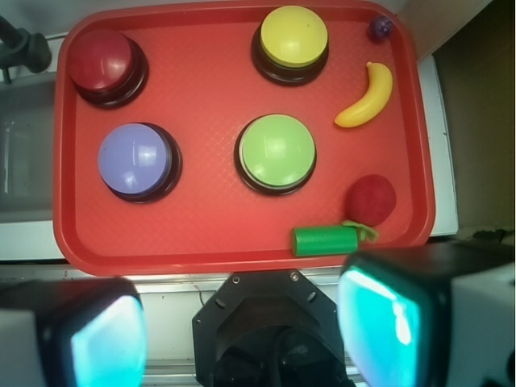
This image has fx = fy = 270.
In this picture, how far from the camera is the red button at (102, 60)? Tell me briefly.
The camera is 26.7 cm from the red button at (102, 60).
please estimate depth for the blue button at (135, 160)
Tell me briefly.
25.6 cm from the camera.
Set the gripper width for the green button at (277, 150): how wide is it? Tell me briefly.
Around 7.4 cm across.
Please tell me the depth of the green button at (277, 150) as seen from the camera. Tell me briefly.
25.6 cm, roughly.
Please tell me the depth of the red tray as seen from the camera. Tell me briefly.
Roughly 28.7 cm.
